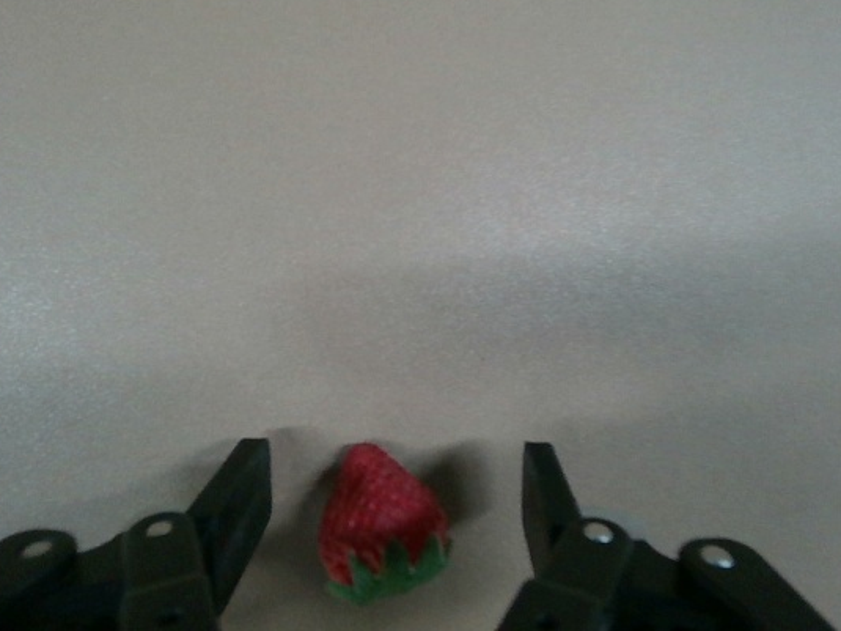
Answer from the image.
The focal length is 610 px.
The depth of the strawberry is 14 cm.
